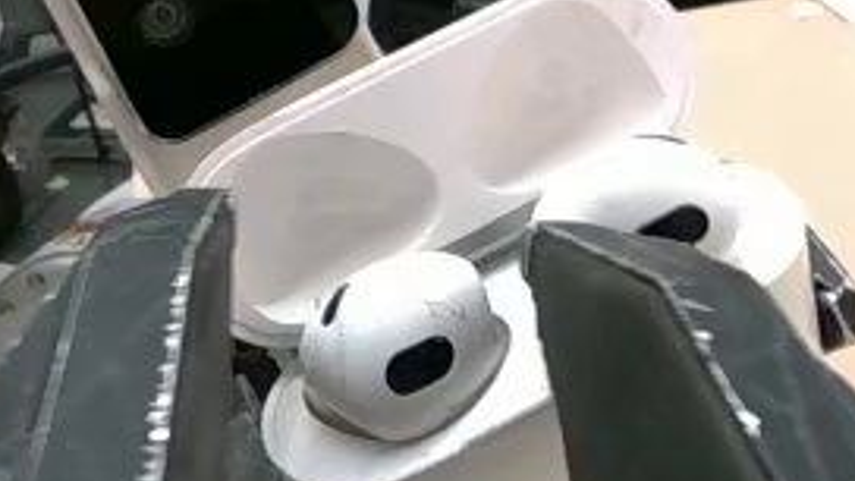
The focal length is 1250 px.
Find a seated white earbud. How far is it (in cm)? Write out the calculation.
Location: (400, 334)
Edge pixels: (305, 398), (490, 305)
Size in pixels = sqrt((490 - 305)^2 + (398 - 305)^2) = 207 px
Real size: about 2.2 cm
Distance = focal length * real size / size in pixels = 1250 * 2.2 / 207 = 13.3 cm
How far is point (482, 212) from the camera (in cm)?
15.8
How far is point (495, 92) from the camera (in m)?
0.163
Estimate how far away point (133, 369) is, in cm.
6.8
